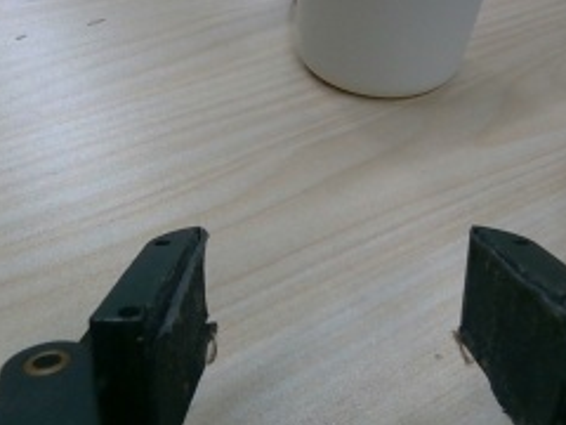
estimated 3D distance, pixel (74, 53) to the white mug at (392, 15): 12.8 centimetres.
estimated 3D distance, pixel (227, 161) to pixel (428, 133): 7.3 centimetres.
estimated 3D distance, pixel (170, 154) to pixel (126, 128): 2.2 centimetres.
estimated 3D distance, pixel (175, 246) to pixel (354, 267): 6.2 centimetres.
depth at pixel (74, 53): 21.1 centimetres.
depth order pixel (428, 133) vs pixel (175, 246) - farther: Pixel (428, 133).
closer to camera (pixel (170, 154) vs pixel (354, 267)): Pixel (354, 267).
